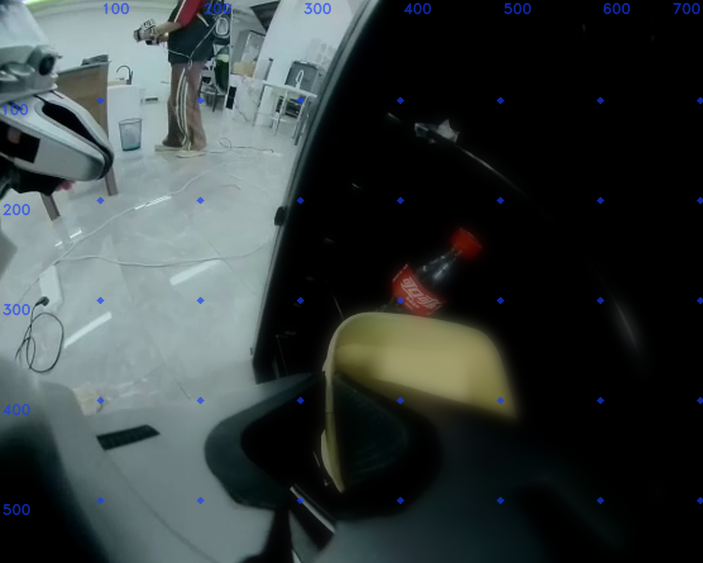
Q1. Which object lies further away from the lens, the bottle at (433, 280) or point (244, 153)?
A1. Point (244, 153)

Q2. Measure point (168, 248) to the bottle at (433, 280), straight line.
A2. 97.5 cm

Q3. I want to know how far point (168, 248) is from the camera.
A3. 61.2 cm

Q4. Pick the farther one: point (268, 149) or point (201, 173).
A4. Point (268, 149)

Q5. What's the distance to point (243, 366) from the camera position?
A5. 51.5 cm

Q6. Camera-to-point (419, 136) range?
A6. 13.8 cm

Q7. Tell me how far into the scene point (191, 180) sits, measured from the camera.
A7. 95.4 cm

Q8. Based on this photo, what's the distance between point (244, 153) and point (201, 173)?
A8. 69.9 cm

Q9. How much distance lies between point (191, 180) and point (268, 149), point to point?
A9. 120.8 cm

